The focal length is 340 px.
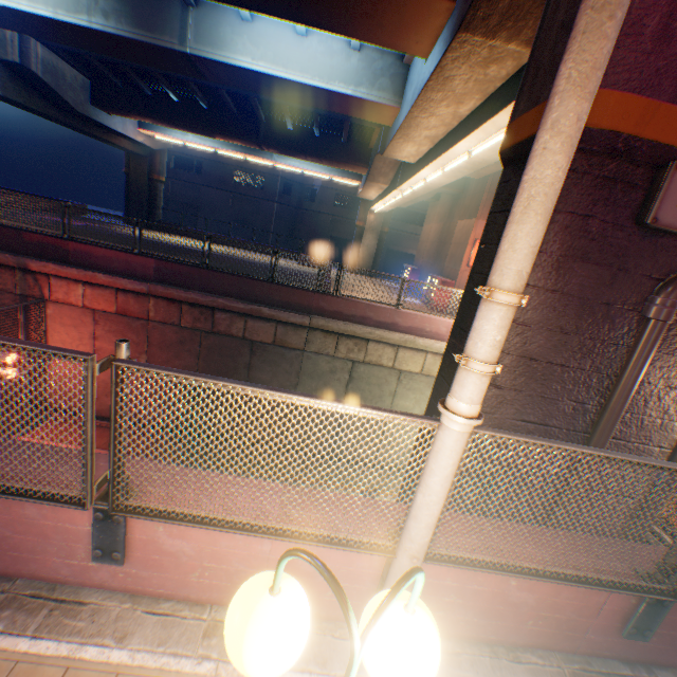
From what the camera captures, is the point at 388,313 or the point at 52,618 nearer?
the point at 52,618

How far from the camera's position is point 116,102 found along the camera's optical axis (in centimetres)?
2091

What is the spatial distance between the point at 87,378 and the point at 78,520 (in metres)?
1.38

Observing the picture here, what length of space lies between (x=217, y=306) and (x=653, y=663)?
506 inches

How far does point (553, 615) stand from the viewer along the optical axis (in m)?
3.06

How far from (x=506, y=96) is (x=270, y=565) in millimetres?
8737

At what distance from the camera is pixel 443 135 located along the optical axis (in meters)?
10.7

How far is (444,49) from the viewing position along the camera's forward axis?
21.2 feet

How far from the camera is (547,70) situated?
3682mm

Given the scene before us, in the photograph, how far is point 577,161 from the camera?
340 centimetres

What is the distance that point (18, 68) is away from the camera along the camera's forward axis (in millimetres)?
16891

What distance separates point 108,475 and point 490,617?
3482mm

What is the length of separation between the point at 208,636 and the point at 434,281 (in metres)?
21.7

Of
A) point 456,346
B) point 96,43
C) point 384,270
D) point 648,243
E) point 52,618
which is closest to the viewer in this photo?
point 52,618

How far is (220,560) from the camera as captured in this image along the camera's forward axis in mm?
2818

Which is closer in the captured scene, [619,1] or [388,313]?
[619,1]

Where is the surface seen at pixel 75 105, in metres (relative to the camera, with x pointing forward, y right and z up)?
(19.83, -15.40, 13.66)

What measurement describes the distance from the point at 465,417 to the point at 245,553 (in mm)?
2140

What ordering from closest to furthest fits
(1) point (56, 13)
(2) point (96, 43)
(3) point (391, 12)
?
(3) point (391, 12), (1) point (56, 13), (2) point (96, 43)

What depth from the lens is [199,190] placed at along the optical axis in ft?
138

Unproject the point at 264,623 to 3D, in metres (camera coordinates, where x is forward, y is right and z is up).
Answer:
(1.03, -0.22, -0.87)

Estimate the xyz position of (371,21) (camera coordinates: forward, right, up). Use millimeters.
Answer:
(7367, 725, 6895)

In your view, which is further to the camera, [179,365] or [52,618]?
[179,365]
